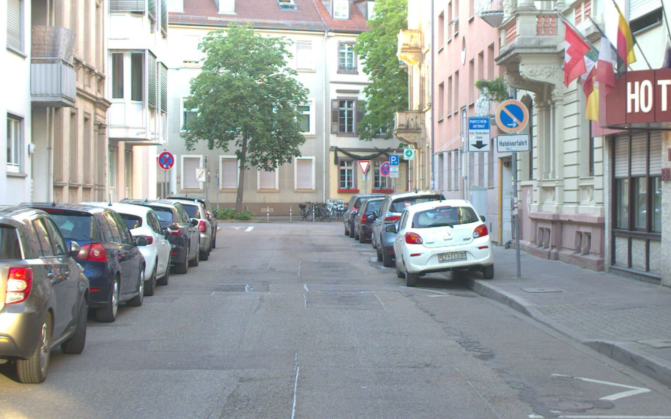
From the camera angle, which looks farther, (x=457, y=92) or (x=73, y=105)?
(x=457, y=92)

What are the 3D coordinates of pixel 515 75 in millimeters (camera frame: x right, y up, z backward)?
(5026, 3720, -39598)

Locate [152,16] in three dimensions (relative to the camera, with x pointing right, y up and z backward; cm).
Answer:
(-605, 634, -4662)

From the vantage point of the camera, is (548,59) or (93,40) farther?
(93,40)

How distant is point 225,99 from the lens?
79504 millimetres

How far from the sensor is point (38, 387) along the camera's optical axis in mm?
11624

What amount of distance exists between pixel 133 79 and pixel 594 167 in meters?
23.6

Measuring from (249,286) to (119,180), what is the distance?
69.7 ft

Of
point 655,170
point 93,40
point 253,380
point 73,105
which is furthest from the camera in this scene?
point 93,40

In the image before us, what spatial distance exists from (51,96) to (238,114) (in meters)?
47.0

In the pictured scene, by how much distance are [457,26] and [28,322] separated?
151 feet

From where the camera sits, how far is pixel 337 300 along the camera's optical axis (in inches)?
837

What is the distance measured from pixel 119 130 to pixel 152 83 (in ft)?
14.3

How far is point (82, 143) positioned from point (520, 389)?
27.7 m

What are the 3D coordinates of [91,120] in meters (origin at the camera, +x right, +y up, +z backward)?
(-6.85, 2.48, -39.52)

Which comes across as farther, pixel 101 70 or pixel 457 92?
pixel 457 92

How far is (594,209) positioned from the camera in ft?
94.5

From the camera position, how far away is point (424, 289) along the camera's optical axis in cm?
2397

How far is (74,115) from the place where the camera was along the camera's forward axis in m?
36.9

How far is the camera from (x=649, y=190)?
81.3 ft

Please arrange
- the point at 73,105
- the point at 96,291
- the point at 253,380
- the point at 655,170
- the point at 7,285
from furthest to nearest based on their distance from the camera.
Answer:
1. the point at 73,105
2. the point at 655,170
3. the point at 96,291
4. the point at 253,380
5. the point at 7,285

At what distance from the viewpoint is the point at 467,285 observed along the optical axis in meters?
25.8

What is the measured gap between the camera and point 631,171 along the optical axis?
26.0 m
